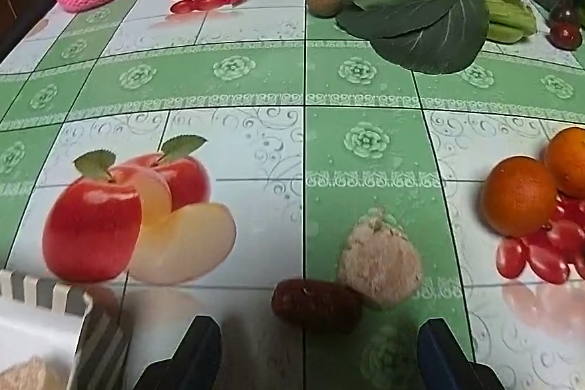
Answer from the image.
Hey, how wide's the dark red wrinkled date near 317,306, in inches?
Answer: 0.6 inches
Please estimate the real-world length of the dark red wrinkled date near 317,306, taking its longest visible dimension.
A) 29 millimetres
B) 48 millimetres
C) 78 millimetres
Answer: A
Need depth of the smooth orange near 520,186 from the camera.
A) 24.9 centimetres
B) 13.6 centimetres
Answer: B
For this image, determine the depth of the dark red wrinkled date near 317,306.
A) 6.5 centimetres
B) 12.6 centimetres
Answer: B
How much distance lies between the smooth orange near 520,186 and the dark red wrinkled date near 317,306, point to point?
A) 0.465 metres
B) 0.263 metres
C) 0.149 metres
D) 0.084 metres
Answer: D
